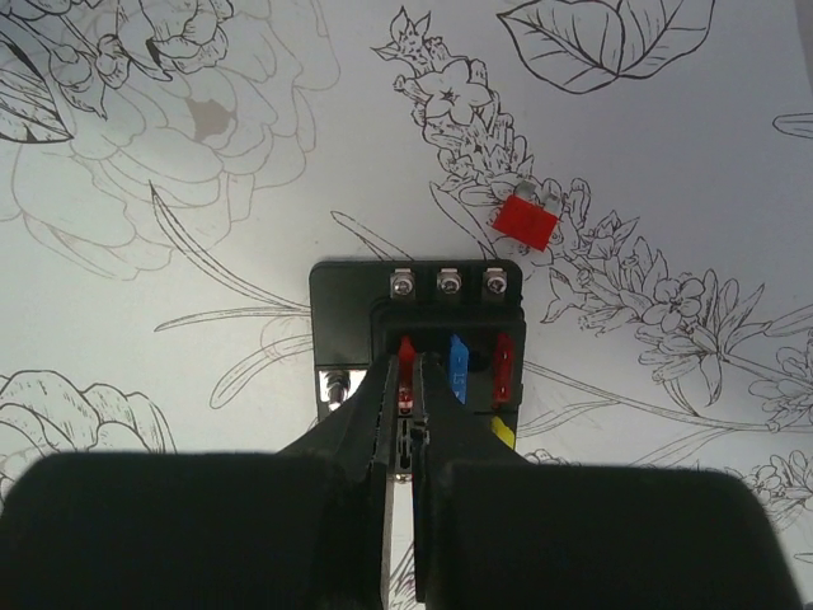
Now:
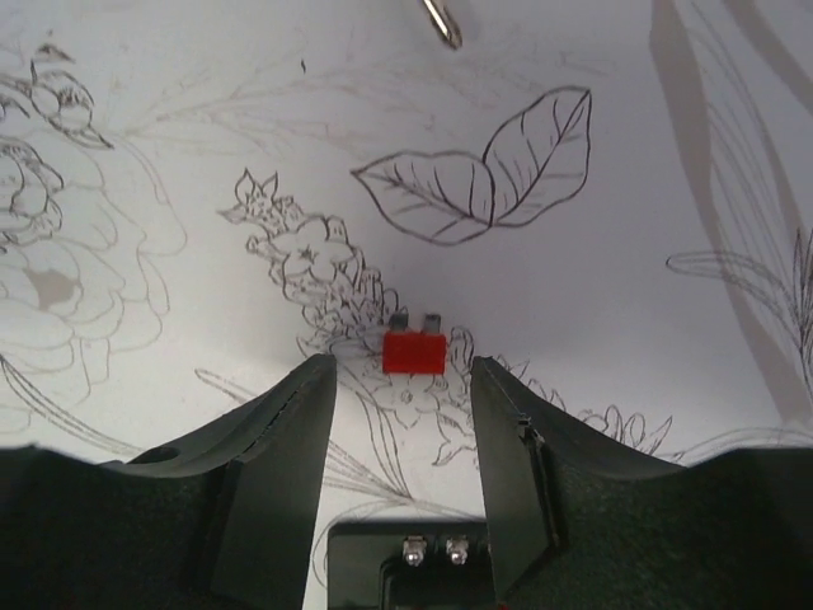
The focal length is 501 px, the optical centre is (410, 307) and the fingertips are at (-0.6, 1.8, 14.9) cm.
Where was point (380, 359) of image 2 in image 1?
[503, 211]
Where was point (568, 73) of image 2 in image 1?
out of view
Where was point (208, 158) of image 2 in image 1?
out of view
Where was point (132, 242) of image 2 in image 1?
[289, 75]
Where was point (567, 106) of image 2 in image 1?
out of view
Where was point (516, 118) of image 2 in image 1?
out of view
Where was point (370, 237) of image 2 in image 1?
[507, 81]
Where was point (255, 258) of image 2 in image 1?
[401, 97]
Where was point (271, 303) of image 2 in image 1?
[410, 144]
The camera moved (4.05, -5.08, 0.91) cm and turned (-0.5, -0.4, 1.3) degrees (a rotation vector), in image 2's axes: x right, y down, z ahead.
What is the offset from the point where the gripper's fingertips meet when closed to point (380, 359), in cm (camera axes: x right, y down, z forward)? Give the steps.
Match in image 1: (503, 211)
Lens distortion: small
With the camera's turn undone = (503, 211) rotated by (0.5, 0.4, -1.3) degrees = (505, 204)
Parallax in y = 204 - 359 = -155 px
Pixels from centre = 204 - 307 = -103 px
Depth = (focal length × move down - pixels from centre × move ahead) / parallax = (501 × (-5.08) - (-103) × 0.91) / (-155) = (-2545.08 - (-93.73)) / (-155) = -2451.35 / (-155) = 15.8 cm
Right of the camera = (x - centre x) × depth / focal length = (380 - 410) × 15.8 / 501 = -0.9 cm
Down from the camera = (y - centre y) × depth / focal length = (359 - 307) × 15.8 / 501 = 1.6 cm
Offset = (right, down, depth) - fingertips = (-0.9, 1.6, 15.8) - (-0.6, 1.8, 14.9) = (-0.3, -0.2, 0.9) cm
Between the fingers? maybe
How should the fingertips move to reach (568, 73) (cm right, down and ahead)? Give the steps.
Match in image 1: out of view, so can't triangulate
Estimated depth ≈ 13.0 cm
Right of the camera = (x - centre x) × depth / focal length = (568 - 410) × 13.0 / 501 = 4.1 cm
Down from the camera = (y - centre y) × depth / focal length = (73 - 307) × 13.0 / 501 = -6.1 cm
Offset = (right, down, depth) - fingertips = (4.1, -6.1, 13.0) - (-0.6, 1.8, 14.9) = (4.7, -7.9, -1.9) cm
Between the fingers? no
